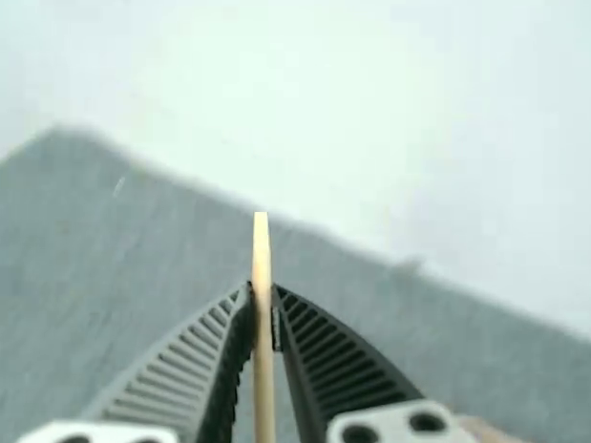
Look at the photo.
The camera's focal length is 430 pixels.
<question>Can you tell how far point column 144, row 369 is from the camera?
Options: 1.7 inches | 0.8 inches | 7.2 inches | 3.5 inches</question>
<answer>3.5 inches</answer>
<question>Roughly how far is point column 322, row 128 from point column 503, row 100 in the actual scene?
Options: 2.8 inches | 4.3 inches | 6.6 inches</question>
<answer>6.6 inches</answer>
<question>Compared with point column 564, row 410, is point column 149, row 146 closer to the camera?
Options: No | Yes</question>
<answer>No</answer>
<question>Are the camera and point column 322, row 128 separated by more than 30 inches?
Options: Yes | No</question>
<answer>No</answer>
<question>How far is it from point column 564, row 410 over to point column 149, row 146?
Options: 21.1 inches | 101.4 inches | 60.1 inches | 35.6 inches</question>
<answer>21.1 inches</answer>
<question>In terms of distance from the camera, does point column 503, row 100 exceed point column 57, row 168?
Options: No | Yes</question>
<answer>No</answer>
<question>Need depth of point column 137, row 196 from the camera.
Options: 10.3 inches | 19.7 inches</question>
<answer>19.7 inches</answer>
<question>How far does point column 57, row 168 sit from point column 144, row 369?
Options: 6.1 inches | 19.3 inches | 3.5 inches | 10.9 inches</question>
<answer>19.3 inches</answer>
